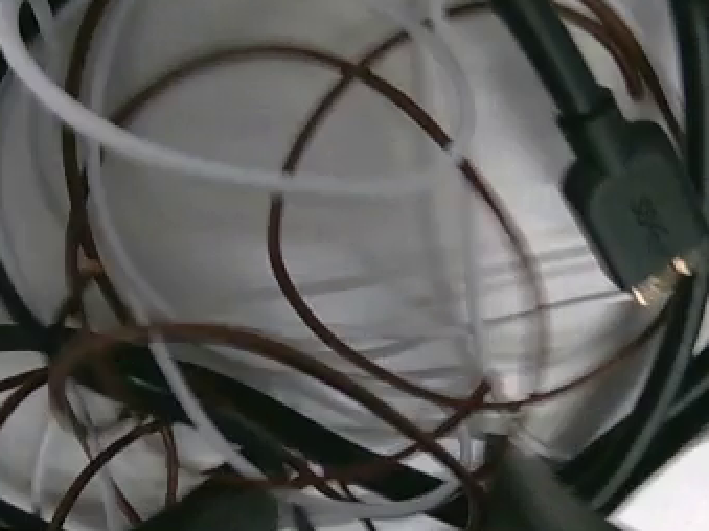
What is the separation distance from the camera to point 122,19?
111 mm

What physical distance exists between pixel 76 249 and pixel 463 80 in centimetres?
6.2

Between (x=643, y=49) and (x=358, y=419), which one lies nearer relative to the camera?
(x=643, y=49)

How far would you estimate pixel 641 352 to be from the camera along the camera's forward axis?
0.14m

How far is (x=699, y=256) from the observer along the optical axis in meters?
0.12

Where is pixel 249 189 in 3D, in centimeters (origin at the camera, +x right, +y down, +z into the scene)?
(-1.6, -1.1, 12.0)

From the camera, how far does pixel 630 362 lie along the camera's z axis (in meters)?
0.14

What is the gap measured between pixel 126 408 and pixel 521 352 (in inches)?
2.68

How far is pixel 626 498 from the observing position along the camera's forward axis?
0.456 feet

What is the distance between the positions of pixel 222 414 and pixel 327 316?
0.02 meters

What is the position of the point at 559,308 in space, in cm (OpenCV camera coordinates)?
(3.3, 0.7, 13.4)

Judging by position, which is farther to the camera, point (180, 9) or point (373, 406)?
point (373, 406)

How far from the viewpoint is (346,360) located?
134 millimetres

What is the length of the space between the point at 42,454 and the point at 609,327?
0.332 feet

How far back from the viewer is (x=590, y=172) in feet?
0.37

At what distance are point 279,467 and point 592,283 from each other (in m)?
0.06

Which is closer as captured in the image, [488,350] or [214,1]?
[214,1]

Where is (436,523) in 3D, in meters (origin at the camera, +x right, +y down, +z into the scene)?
(0.015, 0.051, 0.155)

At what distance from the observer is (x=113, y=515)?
0.480ft

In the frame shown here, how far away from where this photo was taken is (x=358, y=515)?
0.452ft

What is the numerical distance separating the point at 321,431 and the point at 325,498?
0.045 feet
